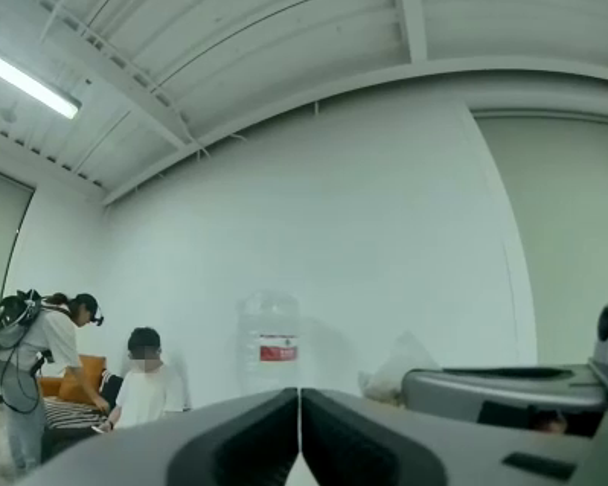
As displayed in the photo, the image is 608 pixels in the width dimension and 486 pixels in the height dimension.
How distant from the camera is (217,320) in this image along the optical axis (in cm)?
129.6

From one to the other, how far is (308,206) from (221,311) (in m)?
0.82

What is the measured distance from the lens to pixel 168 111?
5.420 ft

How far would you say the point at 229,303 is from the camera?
130.6cm

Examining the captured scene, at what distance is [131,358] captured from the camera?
1.06m

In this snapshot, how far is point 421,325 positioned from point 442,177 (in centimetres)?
77.0

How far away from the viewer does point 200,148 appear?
1889mm

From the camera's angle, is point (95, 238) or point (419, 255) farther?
point (95, 238)

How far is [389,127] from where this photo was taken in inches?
53.31

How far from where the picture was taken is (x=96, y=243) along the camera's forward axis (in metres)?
2.34

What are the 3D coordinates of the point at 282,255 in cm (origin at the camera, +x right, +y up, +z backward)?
(-12.0, -6.8, -128.7)

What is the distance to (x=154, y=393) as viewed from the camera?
104.4cm

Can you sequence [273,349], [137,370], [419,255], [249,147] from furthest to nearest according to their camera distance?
1. [249,147]
2. [137,370]
3. [419,255]
4. [273,349]

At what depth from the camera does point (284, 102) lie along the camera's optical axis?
1539 mm

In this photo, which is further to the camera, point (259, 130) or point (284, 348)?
point (259, 130)

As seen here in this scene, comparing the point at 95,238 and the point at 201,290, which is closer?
the point at 201,290

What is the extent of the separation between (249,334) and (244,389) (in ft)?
0.75

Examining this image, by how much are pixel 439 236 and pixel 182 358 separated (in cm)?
168.8

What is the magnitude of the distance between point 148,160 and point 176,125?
2.349ft

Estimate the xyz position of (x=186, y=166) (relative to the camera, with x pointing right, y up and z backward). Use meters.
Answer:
(-1.138, 0.772, -2.099)

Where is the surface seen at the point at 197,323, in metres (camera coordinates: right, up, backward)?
(-0.699, -0.513, -1.349)

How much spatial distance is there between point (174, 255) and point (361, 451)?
194.3 centimetres

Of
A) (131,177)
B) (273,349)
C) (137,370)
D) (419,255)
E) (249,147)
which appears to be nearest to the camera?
(273,349)
